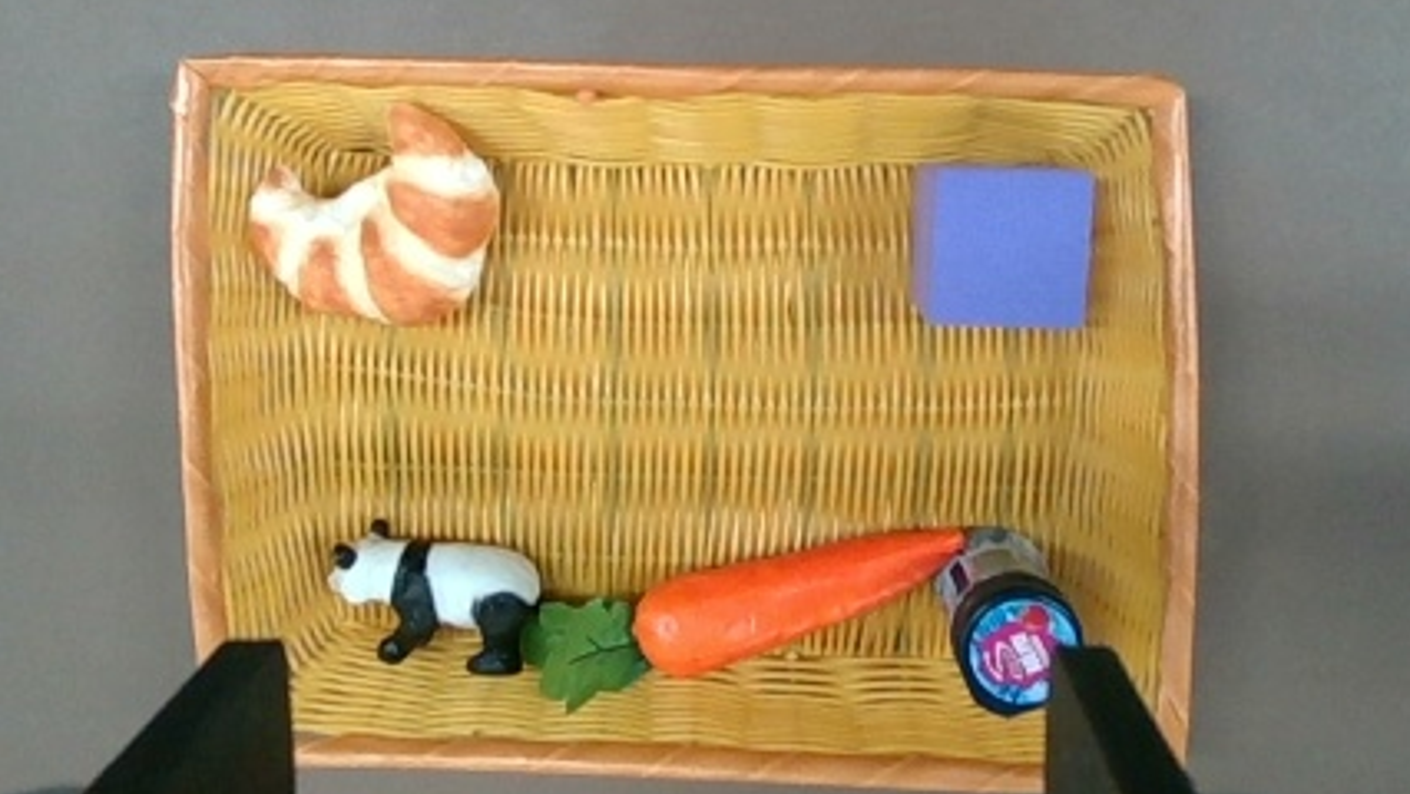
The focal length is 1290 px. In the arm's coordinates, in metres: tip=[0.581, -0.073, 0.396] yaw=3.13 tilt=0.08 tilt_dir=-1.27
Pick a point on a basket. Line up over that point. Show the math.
Basket: pixel (690, 372)
Where the gripper would land: (749, 363)
Offset right in the image ≈ -0.026 m
Offset up in the image ≈ -0.003 m
Image right, in the arm's axes = (cos(yaw), sin(yaw)) = (cos(3.13), sin(3.13)) = (-1.000, 0.012)
Image up, in the arm's axes = (-sin(yaw), cos(yaw)) = (-0.012, -1.000)
Move = offset right · image right + offset up · image up = -0.026 · (-1.000, 0.012) + (-0.003) · (-0.012, -1.000) = (0.026, 0.003) m
Goal = tip + move = (0.581, -0.073) + (0.026, 0.003) = (0.607, -0.070) m
Distance to move = √(0.026² + 0.003²) = 0.026 m
Lined up already (within 0.02 m)? 0.026 ≥ 0.02, so no
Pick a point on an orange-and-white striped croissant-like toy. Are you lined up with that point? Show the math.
Orange-and-white striped croissant-like toy: pixel (388, 253)
Where the gripper would land: (749, 363)
Offset right in the image ≈ -0.141 m
Offset up in the image ≈ 0.052 m
Image right, in the arm's axes = (cos(yaw), sin(yaw)) = (cos(3.13), sin(3.13)) = (-1.000, 0.012)
Image up, in the arm's axes = (-sin(yaw), cos(yaw)) = (-0.012, -1.000)
Move = offset right · image right + offset up · image up = -0.141 · (-1.000, 0.012) + 0.052 · (-0.012, -1.000) = (0.140, -0.054) m
Goal = tip + move = (0.581, -0.073) + (0.140, -0.054) = (0.721, -0.127) m
Distance to move = √(0.140² + (-0.054)²) = 0.150 m
Lined up (within 0.02 m)? 0.150 ≥ 0.02, so no
